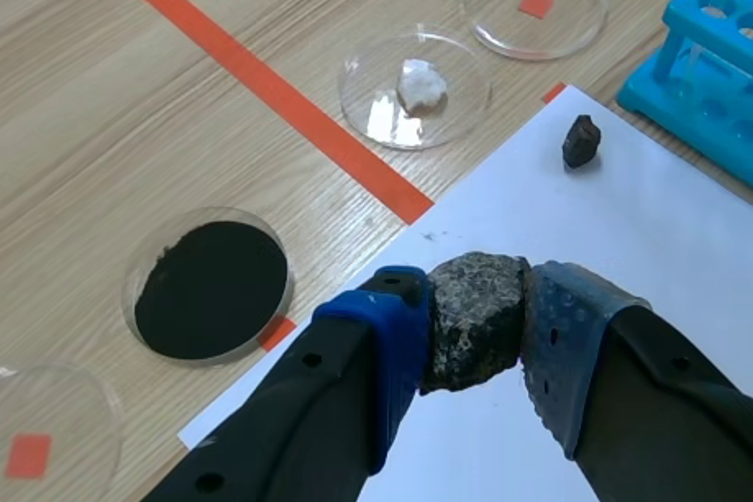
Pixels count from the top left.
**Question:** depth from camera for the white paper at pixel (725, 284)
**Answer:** 32.4 centimeters

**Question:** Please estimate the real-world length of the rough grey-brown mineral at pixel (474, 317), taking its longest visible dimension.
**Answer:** 3.0 centimeters

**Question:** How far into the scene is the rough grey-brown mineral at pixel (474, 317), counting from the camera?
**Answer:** 13.6 centimeters

